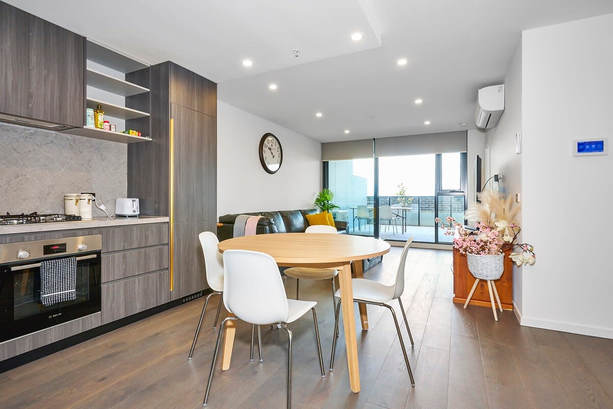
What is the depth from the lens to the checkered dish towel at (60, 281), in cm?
217.6
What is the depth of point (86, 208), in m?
2.637
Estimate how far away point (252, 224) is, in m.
3.820
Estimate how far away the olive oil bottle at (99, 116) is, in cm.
276.4
